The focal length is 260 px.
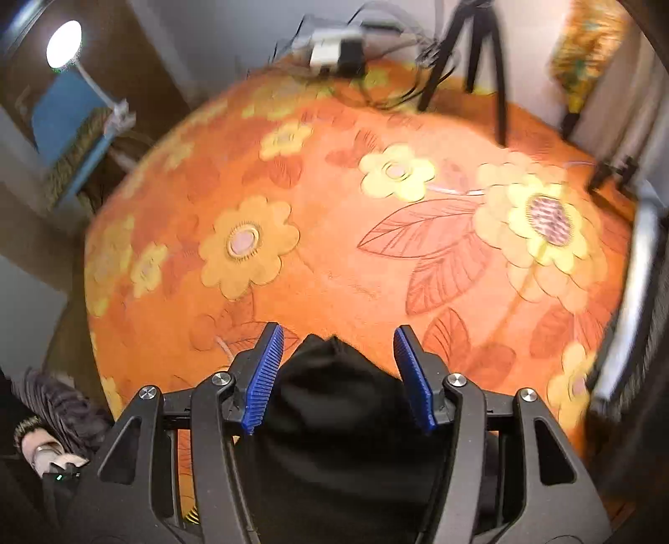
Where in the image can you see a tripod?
(476, 53)

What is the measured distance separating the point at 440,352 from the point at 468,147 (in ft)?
0.699

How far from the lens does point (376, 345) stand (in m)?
0.176

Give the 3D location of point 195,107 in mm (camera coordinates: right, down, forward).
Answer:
(-914, -1034, 1261)

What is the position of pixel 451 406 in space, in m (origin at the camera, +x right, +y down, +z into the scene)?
(0.037, 0.044, 0.067)

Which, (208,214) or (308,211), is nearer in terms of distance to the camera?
(308,211)

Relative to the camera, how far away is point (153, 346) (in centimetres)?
21.1

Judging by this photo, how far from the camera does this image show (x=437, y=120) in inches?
10.10

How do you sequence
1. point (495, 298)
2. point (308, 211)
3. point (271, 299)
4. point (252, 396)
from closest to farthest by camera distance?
point (252, 396), point (495, 298), point (271, 299), point (308, 211)

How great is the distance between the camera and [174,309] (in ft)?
0.735

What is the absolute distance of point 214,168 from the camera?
30.5cm

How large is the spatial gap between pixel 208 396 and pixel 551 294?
23.8 cm

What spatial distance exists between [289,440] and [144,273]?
0.262 meters

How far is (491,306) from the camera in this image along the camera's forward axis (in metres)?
0.168

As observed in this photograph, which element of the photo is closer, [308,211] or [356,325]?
[356,325]

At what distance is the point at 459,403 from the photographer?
64mm

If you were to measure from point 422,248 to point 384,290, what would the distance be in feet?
0.155

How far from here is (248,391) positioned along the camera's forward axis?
0.237ft
